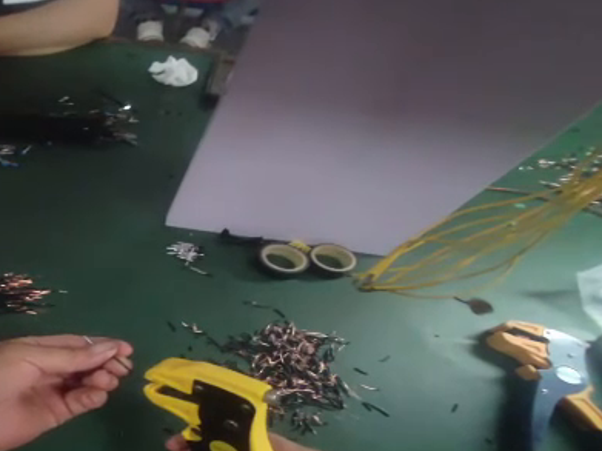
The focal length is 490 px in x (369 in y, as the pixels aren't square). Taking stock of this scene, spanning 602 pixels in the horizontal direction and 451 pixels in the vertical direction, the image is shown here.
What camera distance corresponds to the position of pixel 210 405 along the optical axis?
0.245 metres

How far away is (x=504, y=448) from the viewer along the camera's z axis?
0.461 m

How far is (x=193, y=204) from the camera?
1.659 ft

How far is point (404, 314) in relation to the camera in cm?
54.4

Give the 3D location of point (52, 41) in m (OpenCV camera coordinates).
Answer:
(-0.337, -0.355, 0.708)

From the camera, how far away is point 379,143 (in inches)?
18.76

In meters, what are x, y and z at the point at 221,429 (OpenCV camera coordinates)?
(-0.032, 0.138, 0.247)

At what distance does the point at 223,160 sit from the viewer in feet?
1.530

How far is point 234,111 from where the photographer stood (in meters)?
0.425

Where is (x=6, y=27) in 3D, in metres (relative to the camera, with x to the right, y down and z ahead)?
(-0.380, -0.368, 0.656)

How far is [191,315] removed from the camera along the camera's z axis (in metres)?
0.439

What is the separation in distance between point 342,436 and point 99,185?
0.398 m

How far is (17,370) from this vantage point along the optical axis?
227mm
